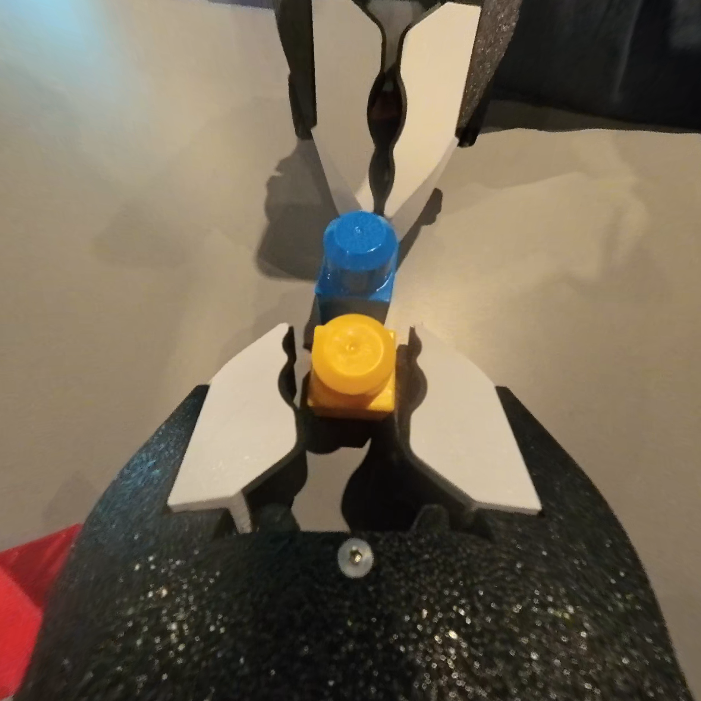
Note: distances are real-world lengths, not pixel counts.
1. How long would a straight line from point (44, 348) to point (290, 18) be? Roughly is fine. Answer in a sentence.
The estimated distance from point (290, 18) to point (44, 348) is 18 centimetres.
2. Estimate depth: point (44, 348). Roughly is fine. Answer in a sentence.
Looking through the camera, point (44, 348) is about 15 centimetres away.
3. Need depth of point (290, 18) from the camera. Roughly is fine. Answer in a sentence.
In this image, the depth of point (290, 18) is roughly 11 centimetres.
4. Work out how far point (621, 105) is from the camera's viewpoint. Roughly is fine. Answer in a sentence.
Point (621, 105) appears at a camera distance of 20 centimetres.
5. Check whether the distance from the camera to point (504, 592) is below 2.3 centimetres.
No.
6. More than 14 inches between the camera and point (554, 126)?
No.
